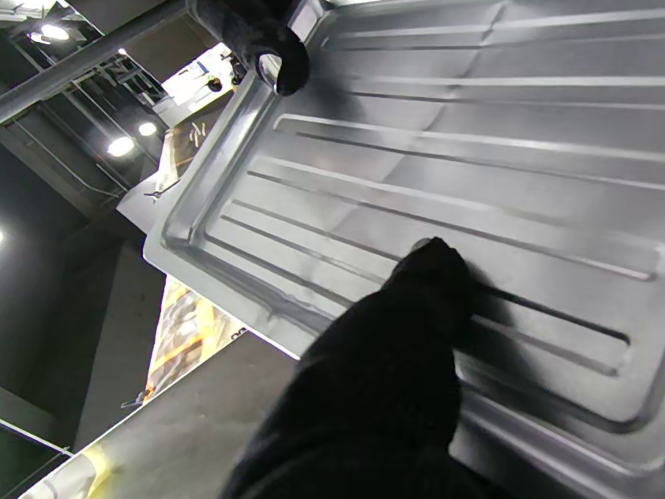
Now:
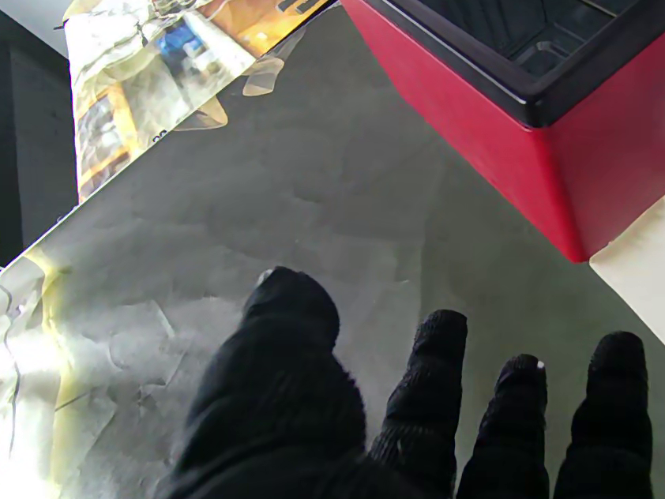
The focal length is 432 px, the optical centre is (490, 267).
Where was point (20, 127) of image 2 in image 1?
[111, 309]
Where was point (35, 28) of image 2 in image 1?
[148, 228]
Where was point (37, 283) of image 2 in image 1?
[87, 482]
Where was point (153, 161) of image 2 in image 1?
[225, 357]
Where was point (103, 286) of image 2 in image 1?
[150, 491]
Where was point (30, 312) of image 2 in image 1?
out of view
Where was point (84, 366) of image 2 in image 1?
out of view
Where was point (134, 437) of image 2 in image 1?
out of view
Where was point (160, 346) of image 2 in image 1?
out of view
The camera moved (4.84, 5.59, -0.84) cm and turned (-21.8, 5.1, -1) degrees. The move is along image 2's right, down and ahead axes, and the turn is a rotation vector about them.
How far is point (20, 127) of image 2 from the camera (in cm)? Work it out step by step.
In image 1: (111, 309)
Lens distortion: too large to triangulate
Depth by eye ≈ 336.1 cm
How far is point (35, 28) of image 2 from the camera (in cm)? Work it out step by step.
In image 1: (148, 228)
Lens distortion: too large to triangulate
Depth by eye ≈ 376.7 cm
